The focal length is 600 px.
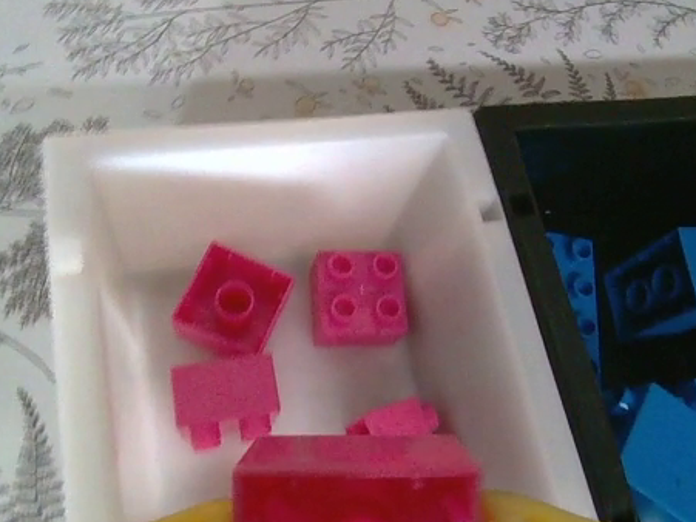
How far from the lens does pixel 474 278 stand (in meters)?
0.17

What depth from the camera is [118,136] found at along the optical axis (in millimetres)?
158

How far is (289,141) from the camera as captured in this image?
169 mm

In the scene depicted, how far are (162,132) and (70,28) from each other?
0.14 meters

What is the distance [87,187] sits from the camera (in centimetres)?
15.3

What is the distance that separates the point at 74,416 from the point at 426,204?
0.12m

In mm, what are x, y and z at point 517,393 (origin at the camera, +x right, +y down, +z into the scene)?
(44, 34, 153)

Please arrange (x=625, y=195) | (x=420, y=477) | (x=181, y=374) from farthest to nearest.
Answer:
1. (x=625, y=195)
2. (x=181, y=374)
3. (x=420, y=477)

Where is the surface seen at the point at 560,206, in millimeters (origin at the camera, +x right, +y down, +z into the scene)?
(84, -21, 239)

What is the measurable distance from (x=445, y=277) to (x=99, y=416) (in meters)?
0.11

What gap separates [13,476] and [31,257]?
0.08 meters

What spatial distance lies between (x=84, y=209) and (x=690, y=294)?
0.20m

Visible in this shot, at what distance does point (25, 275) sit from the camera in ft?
0.71

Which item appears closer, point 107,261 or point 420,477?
point 420,477

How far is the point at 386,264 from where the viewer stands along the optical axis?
21.9cm

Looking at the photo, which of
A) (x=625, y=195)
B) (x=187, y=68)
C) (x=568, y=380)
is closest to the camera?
(x=568, y=380)

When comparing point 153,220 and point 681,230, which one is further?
point 681,230

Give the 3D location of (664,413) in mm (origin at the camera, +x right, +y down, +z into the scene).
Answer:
(92, 44, 171)

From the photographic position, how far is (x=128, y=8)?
27.1cm

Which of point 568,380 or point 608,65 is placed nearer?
point 568,380

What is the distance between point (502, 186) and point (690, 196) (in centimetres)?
10.8

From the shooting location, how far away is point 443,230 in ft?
0.61

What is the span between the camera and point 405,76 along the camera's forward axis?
28.7cm
